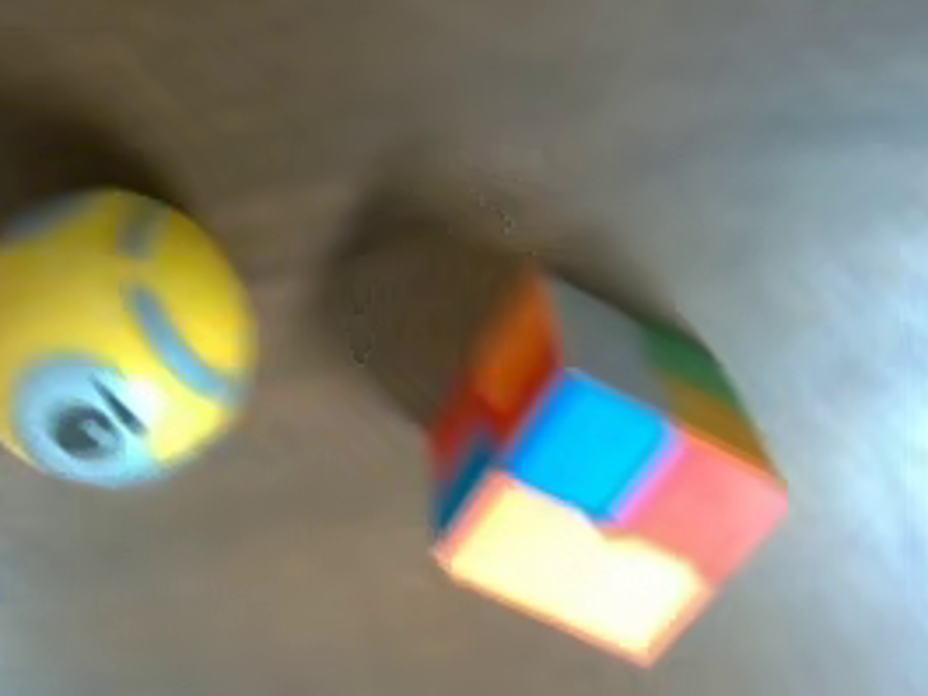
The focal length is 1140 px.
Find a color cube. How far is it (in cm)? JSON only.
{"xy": [607, 484], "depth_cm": 21.7}
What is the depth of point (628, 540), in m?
0.222
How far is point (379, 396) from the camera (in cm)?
27.0
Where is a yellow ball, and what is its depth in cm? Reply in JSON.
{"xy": [103, 320], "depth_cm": 20.4}
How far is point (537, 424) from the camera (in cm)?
21.4
